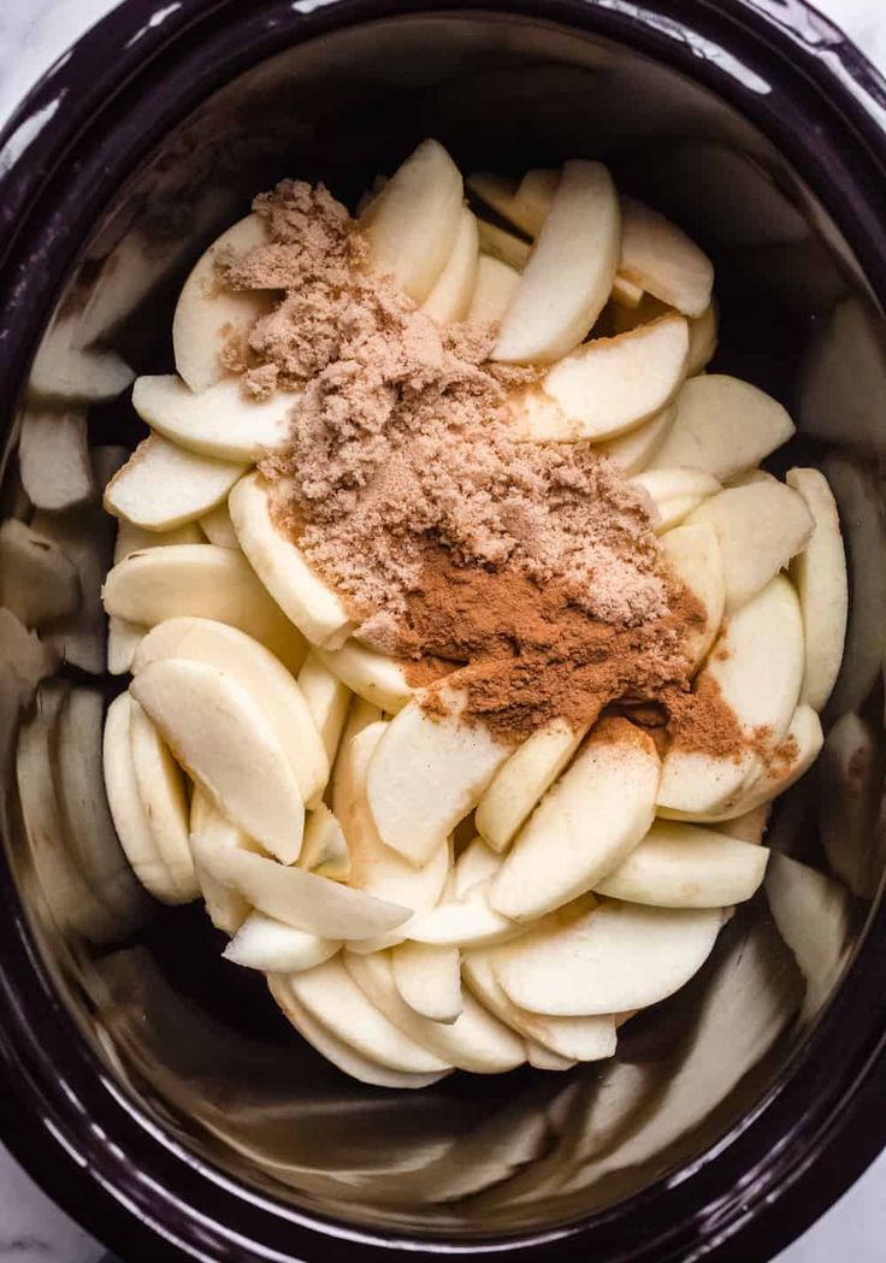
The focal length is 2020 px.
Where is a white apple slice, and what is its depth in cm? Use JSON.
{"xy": [821, 588], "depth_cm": 55.1}
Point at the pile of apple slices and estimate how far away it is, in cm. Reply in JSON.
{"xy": [438, 804], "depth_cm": 54.0}
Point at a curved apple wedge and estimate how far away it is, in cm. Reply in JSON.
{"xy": [607, 957], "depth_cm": 55.1}
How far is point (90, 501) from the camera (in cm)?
55.5
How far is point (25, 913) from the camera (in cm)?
50.4
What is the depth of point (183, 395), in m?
0.548
